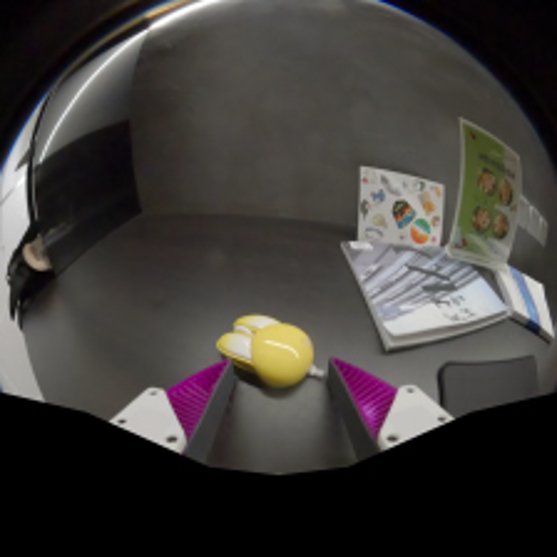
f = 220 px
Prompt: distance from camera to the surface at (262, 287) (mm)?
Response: Around 306mm

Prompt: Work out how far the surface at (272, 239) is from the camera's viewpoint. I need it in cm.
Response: Around 42.4cm

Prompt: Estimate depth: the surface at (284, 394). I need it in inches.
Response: Around 7.1in

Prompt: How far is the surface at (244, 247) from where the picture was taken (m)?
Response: Around 0.402m

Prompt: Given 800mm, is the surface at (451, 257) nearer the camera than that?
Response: Yes

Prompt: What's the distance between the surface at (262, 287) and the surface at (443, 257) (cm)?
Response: Around 37.4cm

